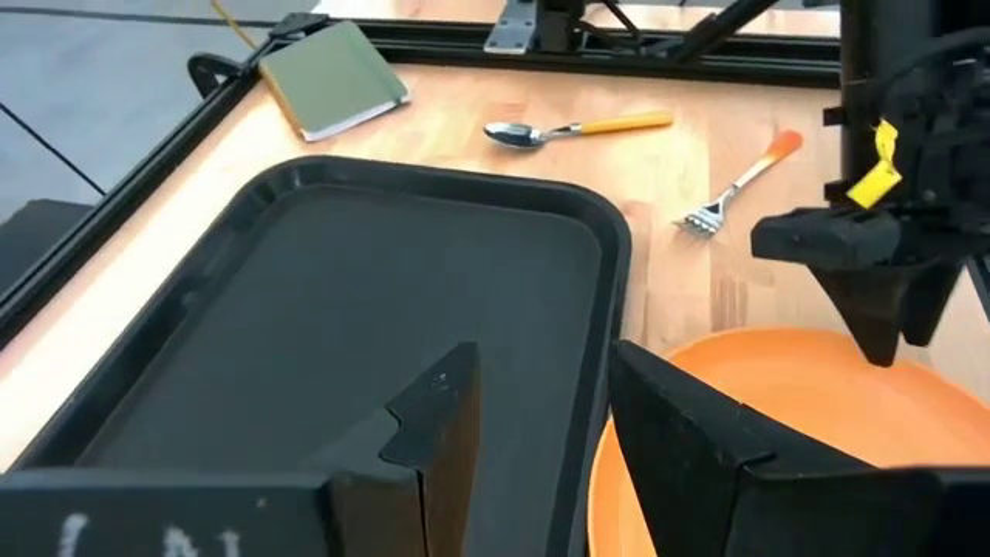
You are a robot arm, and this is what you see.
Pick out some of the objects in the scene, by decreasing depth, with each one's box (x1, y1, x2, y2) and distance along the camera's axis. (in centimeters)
1. green notebook: [260, 22, 410, 141], 56.5 cm
2. spoon with yellow handle: [484, 111, 673, 149], 48.1 cm
3. fork with orange handle: [678, 130, 803, 238], 41.1 cm
4. black tray: [15, 156, 630, 555], 40.4 cm
5. orange plate: [588, 330, 990, 557], 31.7 cm

